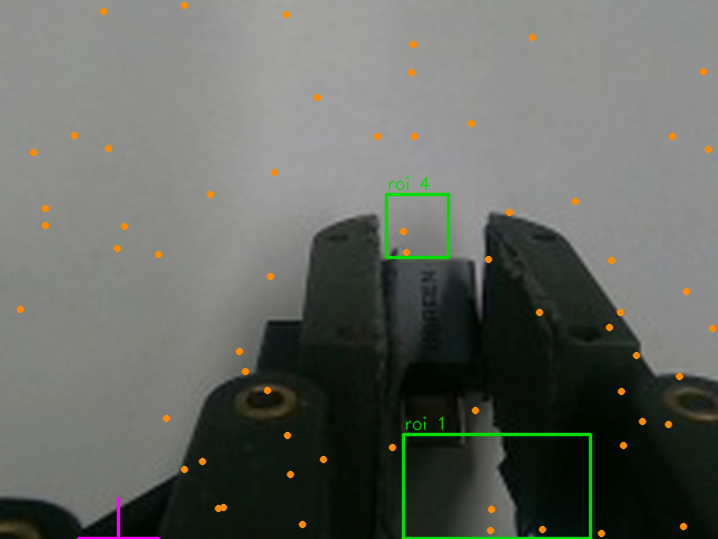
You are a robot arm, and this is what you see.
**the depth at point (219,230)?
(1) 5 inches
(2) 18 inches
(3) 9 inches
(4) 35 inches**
1

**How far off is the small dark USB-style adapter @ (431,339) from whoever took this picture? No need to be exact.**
4 inches.

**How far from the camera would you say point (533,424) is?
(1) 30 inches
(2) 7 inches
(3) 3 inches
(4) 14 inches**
3

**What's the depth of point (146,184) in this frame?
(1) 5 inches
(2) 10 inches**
1

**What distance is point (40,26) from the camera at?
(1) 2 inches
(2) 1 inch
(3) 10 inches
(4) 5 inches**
4

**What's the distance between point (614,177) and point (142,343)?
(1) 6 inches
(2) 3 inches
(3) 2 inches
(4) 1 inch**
2

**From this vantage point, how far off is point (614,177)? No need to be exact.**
5 inches.

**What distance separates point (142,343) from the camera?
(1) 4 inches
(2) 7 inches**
1

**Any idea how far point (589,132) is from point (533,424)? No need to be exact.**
3 inches.

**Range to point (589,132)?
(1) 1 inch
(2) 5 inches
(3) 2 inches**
2

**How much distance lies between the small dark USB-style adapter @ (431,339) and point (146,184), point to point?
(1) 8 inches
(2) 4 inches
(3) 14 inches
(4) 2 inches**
4

